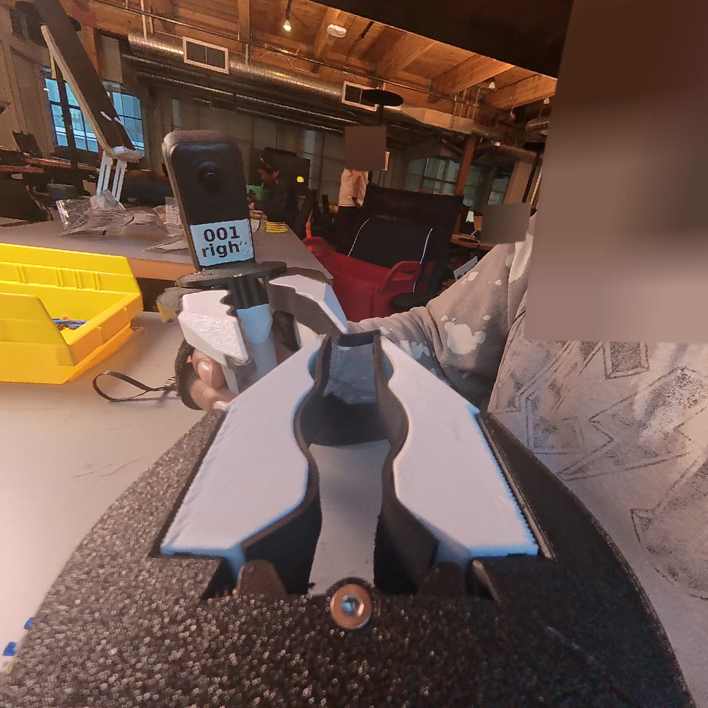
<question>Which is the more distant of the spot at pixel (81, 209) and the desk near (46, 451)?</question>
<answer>The spot at pixel (81, 209).</answer>
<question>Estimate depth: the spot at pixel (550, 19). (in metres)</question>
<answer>3.550 metres.</answer>
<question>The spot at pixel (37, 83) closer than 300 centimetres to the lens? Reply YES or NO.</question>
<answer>NO.</answer>
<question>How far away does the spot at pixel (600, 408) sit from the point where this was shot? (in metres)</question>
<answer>0.242 metres.</answer>
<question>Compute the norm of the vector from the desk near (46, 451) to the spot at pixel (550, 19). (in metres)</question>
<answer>4.985 metres.</answer>
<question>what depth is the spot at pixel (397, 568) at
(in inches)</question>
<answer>9.4 inches.</answer>
